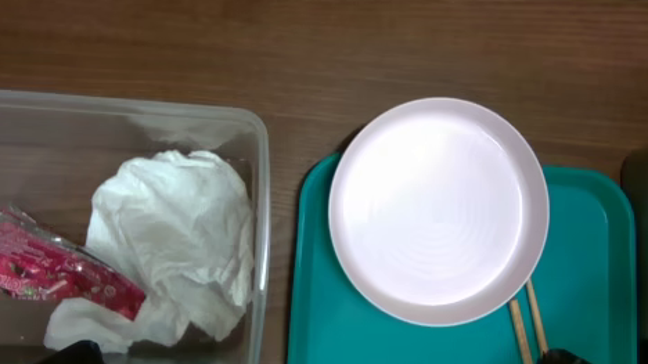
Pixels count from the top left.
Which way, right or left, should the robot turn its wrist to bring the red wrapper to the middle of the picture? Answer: Left
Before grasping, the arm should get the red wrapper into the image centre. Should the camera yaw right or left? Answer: Left
